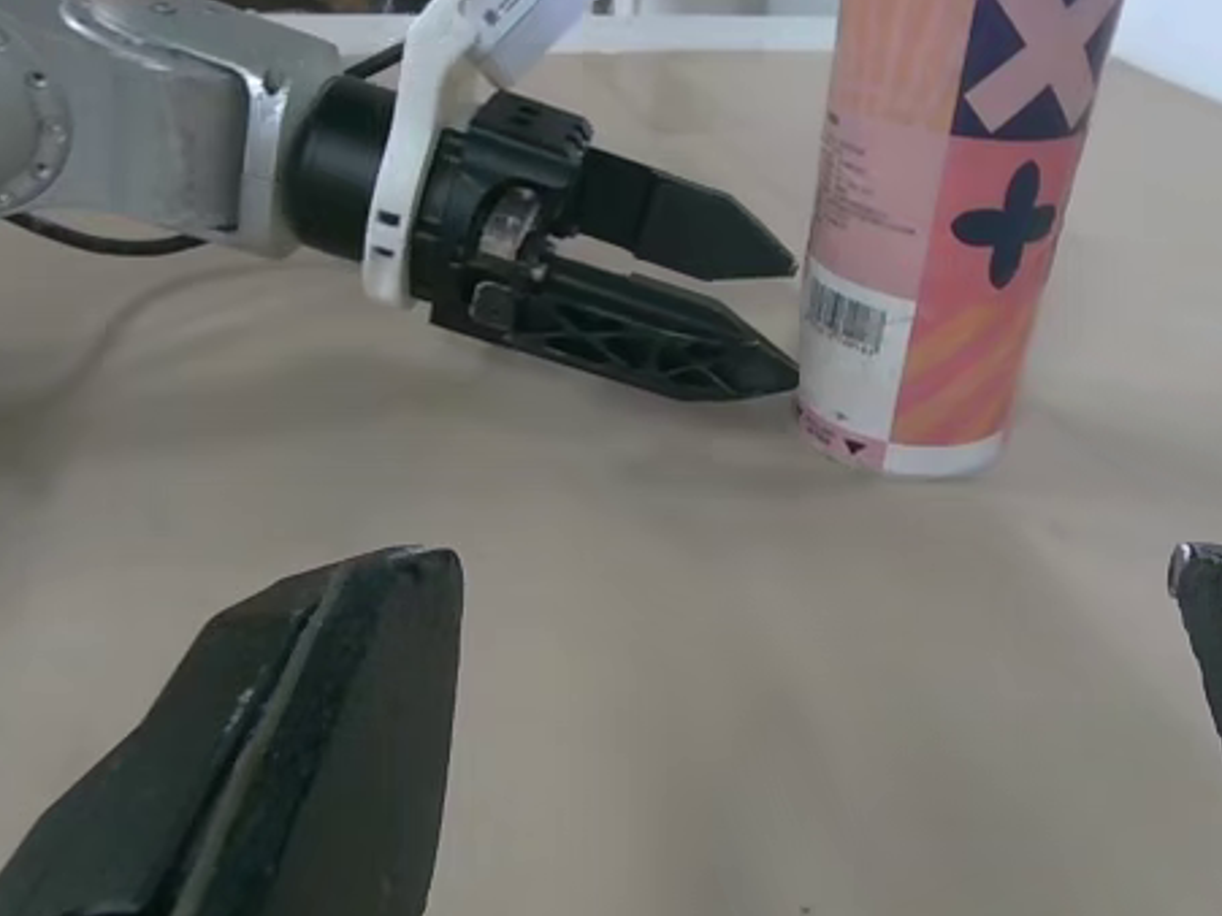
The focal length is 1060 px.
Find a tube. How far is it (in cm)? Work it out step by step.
Position in the image: (971, 163)
Edges: (821, 150), (1074, 183)
Apparent size = sqrt((1074 - 821)^2 + (183 - 150)^2) = 255 px
Physical size ≈ 6.2 cm
Distance = focal length * physical size / apparent size = 1060 * 6.2 / 255 = 25.8 cm
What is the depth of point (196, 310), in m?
0.349
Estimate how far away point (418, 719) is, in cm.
8.6
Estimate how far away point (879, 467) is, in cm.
29.9
